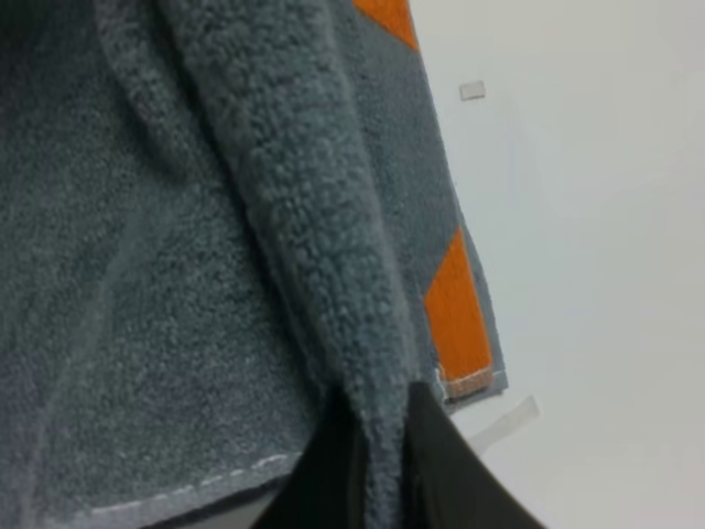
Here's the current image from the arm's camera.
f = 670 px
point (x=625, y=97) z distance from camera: 25.1 cm
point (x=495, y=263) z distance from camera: 23.5 cm
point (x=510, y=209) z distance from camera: 23.7 cm
